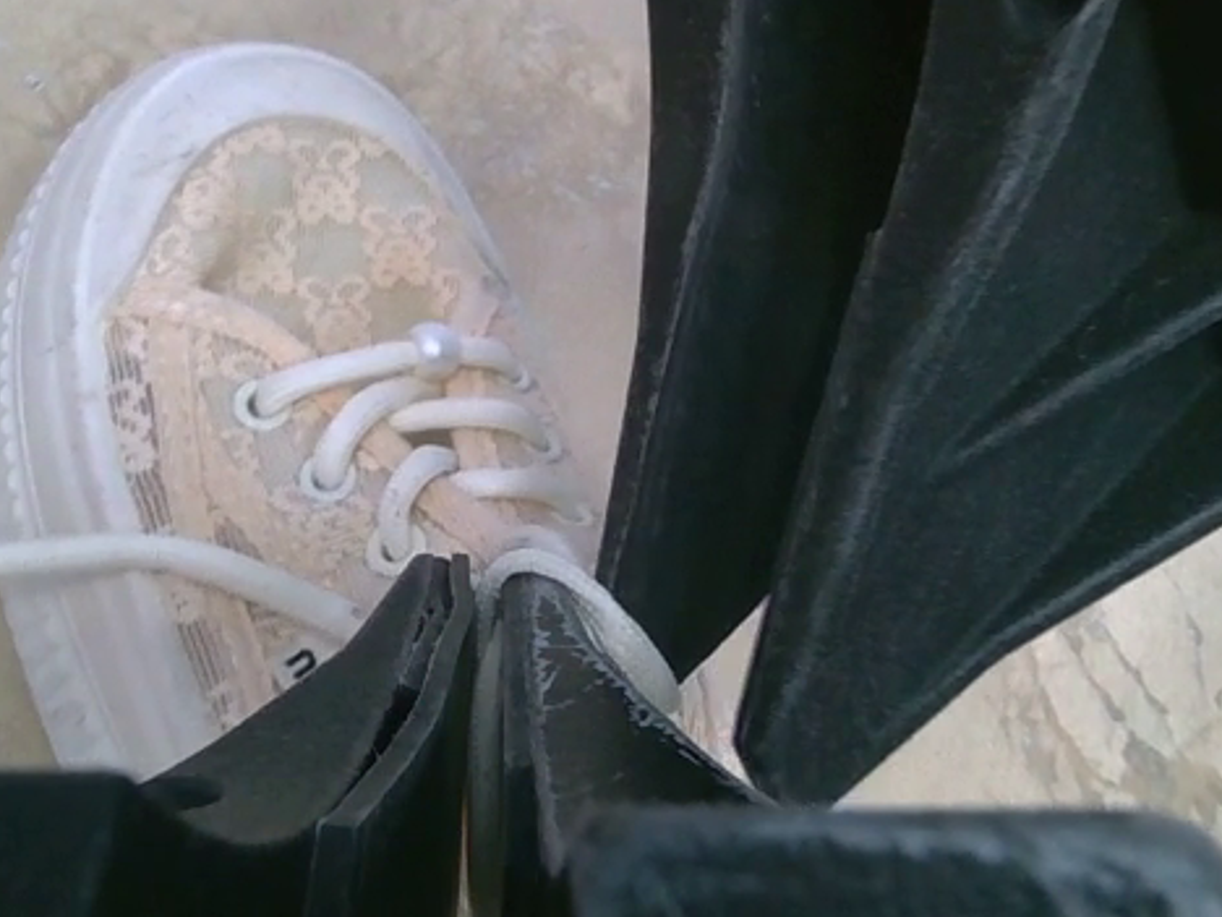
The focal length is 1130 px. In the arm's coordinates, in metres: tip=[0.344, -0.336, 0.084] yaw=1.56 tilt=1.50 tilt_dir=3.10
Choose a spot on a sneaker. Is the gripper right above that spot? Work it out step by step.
Sneaker: pixel (265, 419)
Where the gripper would land: (488, 581)
Offset right in the image: about -0.027 m
Offset up in the image: about 0.036 m
Image right, in the arm's axes = (cos(yaw), sin(yaw)) = (cos(1.56), sin(1.56)) = (0.011, 1.000)
Image up, in the arm's axes = (-sin(yaw), cos(yaw)) = (-1.000, 0.011)
Move = offset right * image right + offset up * image up = -0.027 * (0.011, 1.000) + 0.036 * (-1.000, 0.011) = (-0.036, -0.027) m
Target = tip + move = (0.344, -0.336) + (-0.036, -0.027) = (0.308, -0.363) m
Length of the move = sqrt((-0.036)^2 + (-0.027)^2) = 0.045 m
Lined up (within 0.02 m)? 0.045 >= 0.02, so no
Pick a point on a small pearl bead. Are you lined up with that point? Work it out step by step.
Small pearl bead: pixel (434, 361)
Where the gripper would land: (488, 581)
Offset right in the image: about -0.004 m
Offset up in the image: about 0.049 m
Image right, in the arm's axes = (cos(yaw), sin(yaw)) = (cos(1.56), sin(1.56)) = (0.011, 1.000)
Image up, in the arm's axes = (-sin(yaw), cos(yaw)) = (-1.000, 0.011)
Move = offset right * image right + offset up * image up = -0.004 * (0.011, 1.000) + 0.049 * (-1.000, 0.011) = (-0.049, -0.003) m
Target = tip + move = (0.344, -0.336) + (-0.049, -0.003) = (0.295, -0.339) m
Length of the move = sqrt((-0.049)^2 + (-0.003)^2) = 0.049 m
Lined up (within 0.02 m)? 0.049 >= 0.02, so no
